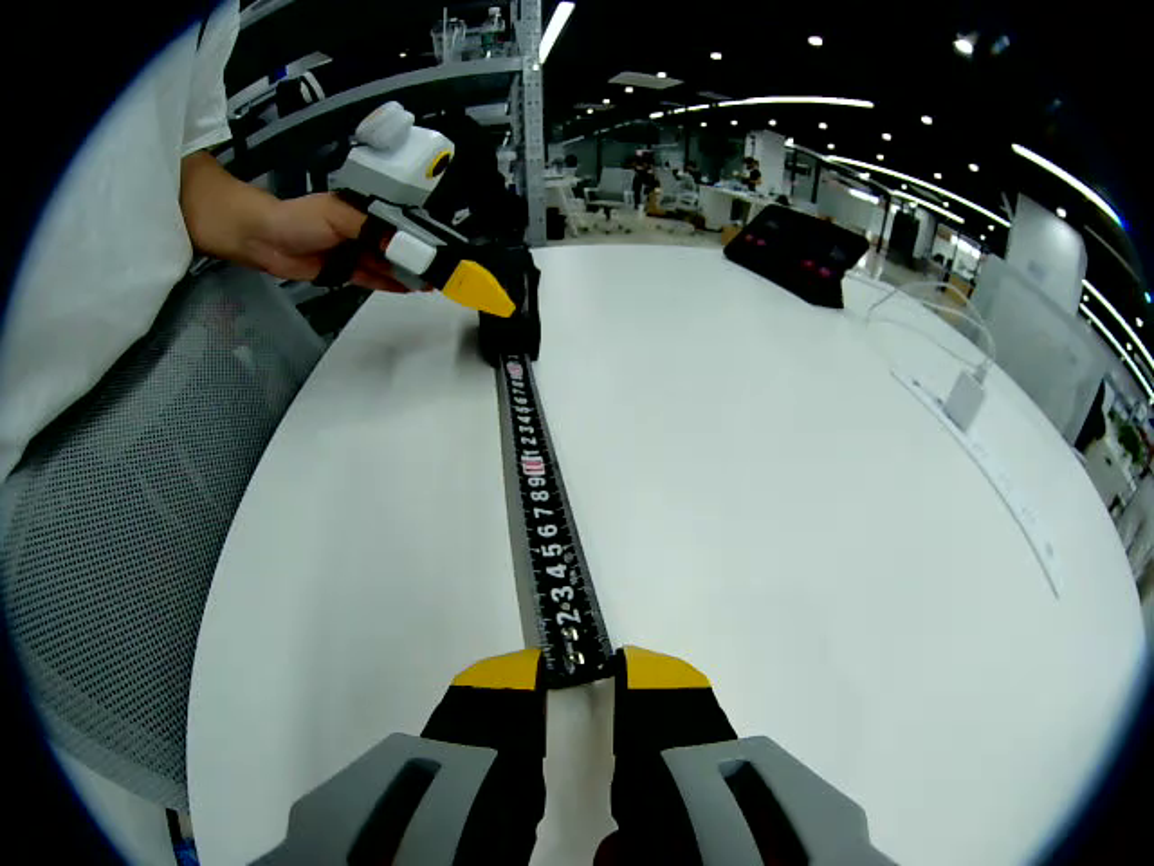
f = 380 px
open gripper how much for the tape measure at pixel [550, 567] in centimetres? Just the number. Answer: 2.7
